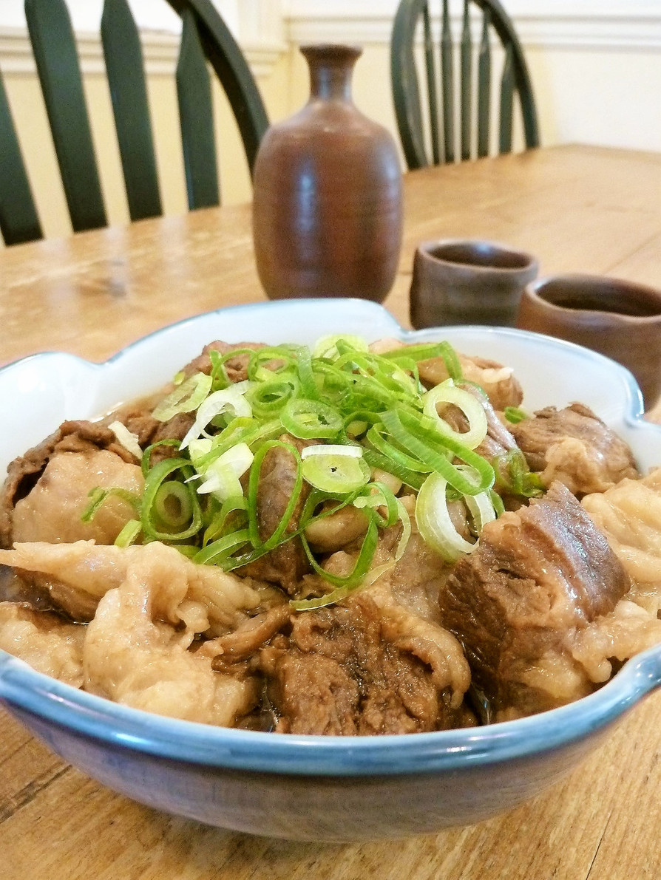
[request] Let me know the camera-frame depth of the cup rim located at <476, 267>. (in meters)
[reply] I'd say 0.539 m.
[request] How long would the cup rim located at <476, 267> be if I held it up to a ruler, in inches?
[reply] It's about 2.3 in long.
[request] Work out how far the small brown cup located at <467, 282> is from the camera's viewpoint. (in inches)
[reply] I'd estimate 20.6 in.
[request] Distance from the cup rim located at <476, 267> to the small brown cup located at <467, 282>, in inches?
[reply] Close to 0.8 in.
